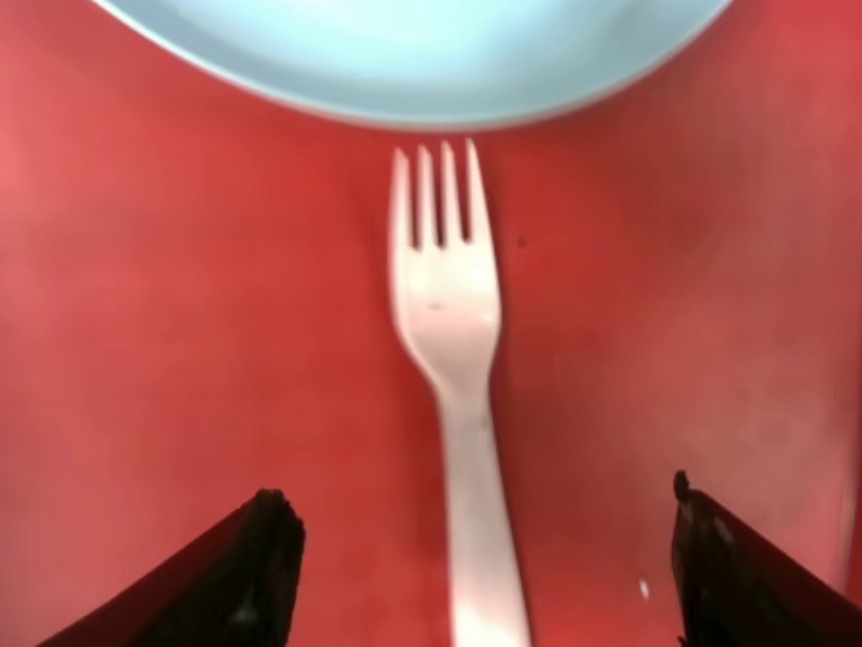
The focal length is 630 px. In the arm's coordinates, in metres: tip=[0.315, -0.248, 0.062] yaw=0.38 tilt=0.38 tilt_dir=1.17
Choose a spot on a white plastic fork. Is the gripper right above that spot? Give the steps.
White plastic fork: pixel (445, 287)
Where the gripper would land: (413, 385)
Offset right in the image ≈ 0.007 m
Offset up in the image ≈ 0.026 m
Image right, in the arm's axes = (cos(yaw), sin(yaw)) = (cos(0.38), sin(0.38)) = (0.929, 0.371)
Image up, in the arm's axes = (-sin(yaw), cos(yaw)) = (-0.371, 0.929)
Move = offset right × image right + offset up × image up = 0.007 × (0.929, 0.371) + 0.026 × (-0.371, 0.929) = (-0.003, 0.027) m
Goal = tip + move = (0.315, -0.248) + (-0.003, 0.027) = (0.312, -0.221) m
Distance to move = √((-0.003)² + 0.027²) = 0.027 m
Lined up (within 0.02 m)? 0.027 ≥ 0.02, so no
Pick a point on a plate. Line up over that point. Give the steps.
Plate: pixel (416, 41)
Where the gripper would land: (413, 385)
Offset right in the image ≈ 0.001 m
Offset up in the image ≈ 0.080 m
Image right, in the arm's axes = (cos(yaw), sin(yaw)) = (cos(0.38), sin(0.38)) = (0.929, 0.371)
Image up, in the arm's axes = (-sin(yaw), cos(yaw)) = (-0.371, 0.929)
Move = offset right × image right + offset up × image up = 0.001 × (0.929, 0.371) + 0.080 × (-0.371, 0.929) = (-0.029, 0.075) m
Goal = tip + move = (0.315, -0.248) + (-0.029, 0.075) = (0.286, -0.173) m
Distance to move = √((-0.029)² + 0.075²) = 0.080 m
Lined up before the move (within 0.02 m)? 0.080 ≥ 0.02, so no
